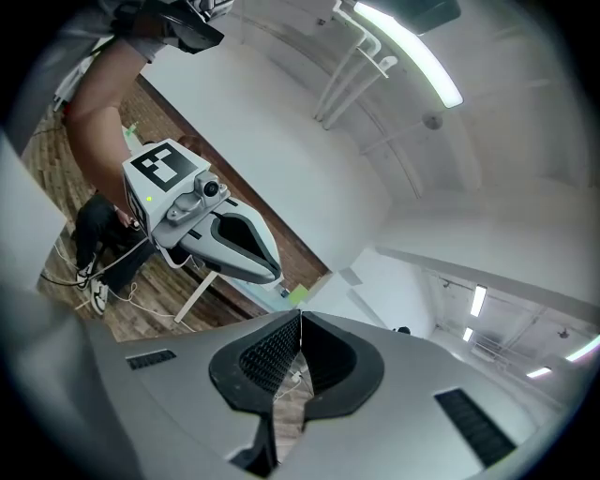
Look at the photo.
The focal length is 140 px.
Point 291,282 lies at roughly 206 cm from the camera.
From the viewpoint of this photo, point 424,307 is 321 cm away.
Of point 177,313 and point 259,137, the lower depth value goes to point 177,313.
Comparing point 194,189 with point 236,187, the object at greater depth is point 236,187.
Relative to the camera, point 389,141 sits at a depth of 149 cm.
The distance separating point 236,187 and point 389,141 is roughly 213 cm.
